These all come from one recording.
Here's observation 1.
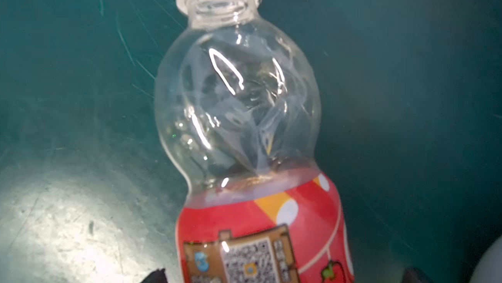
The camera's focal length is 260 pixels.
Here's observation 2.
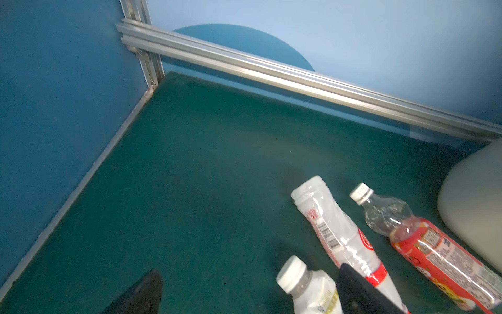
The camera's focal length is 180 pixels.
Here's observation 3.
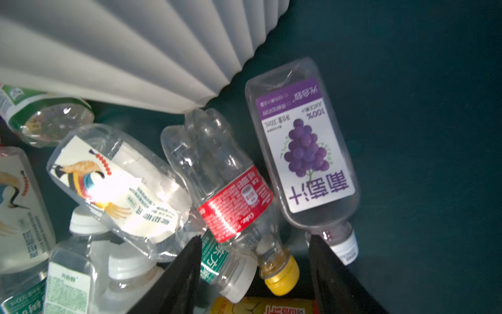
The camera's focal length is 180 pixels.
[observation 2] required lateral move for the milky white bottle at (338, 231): Right
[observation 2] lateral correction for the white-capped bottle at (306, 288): Right
